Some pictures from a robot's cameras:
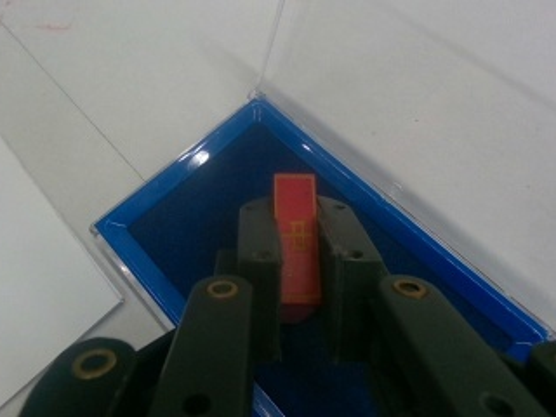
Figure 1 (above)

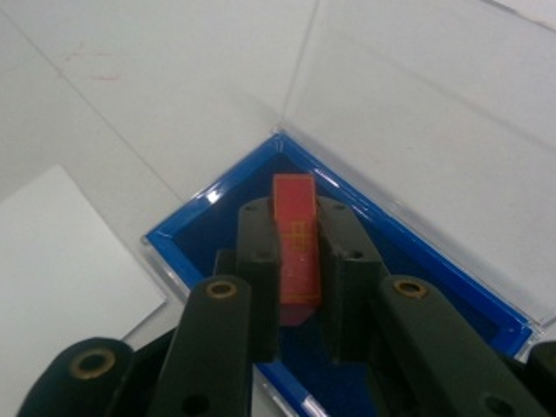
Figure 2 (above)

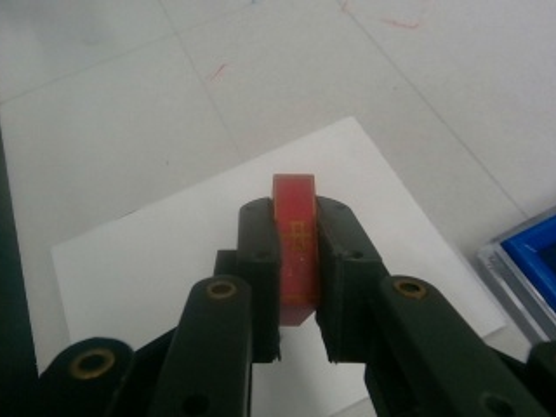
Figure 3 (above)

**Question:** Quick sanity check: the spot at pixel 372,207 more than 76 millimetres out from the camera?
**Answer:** yes

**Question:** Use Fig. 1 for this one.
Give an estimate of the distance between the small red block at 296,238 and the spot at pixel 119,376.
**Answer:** 52 millimetres

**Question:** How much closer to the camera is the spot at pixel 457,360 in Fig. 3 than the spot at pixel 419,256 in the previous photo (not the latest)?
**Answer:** 99 millimetres

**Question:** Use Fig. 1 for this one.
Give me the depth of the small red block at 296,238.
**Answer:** 95 millimetres

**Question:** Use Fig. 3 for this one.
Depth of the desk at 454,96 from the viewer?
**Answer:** 183 millimetres

